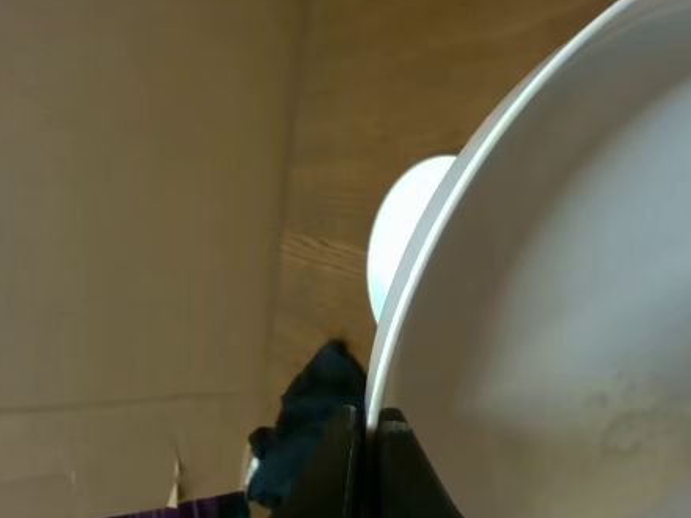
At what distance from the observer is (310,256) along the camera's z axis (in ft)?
2.132

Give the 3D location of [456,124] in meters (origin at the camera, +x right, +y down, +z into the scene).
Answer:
(0.099, -0.120, 0.449)

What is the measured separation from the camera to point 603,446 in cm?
14.3

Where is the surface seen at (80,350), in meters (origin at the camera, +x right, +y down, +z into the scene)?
(-0.305, 0.106, 0.603)

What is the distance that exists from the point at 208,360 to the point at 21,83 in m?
0.380

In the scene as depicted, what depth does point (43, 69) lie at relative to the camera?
1.772 feet

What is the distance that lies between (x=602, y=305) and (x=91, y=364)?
61.2cm

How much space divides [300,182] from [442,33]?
0.284m

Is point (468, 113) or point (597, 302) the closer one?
point (597, 302)

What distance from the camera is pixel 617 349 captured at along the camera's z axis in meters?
0.138

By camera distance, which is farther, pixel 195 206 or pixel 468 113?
pixel 195 206

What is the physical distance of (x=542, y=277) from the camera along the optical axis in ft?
0.419

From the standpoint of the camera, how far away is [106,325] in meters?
0.613

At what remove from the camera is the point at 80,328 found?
59.9cm

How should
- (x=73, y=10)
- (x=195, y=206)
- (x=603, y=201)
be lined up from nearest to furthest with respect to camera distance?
1. (x=603, y=201)
2. (x=73, y=10)
3. (x=195, y=206)

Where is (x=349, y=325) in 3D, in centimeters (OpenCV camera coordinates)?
(0.5, 7.4, 56.8)

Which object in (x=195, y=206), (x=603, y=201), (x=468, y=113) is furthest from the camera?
(x=195, y=206)

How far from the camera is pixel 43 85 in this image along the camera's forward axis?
54.2cm

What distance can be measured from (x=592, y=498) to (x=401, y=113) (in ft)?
1.415

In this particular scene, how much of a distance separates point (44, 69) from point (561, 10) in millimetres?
505

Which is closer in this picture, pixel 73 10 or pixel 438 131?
pixel 438 131

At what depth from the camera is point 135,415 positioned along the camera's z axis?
2.123 ft

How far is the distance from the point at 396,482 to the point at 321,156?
1.972ft
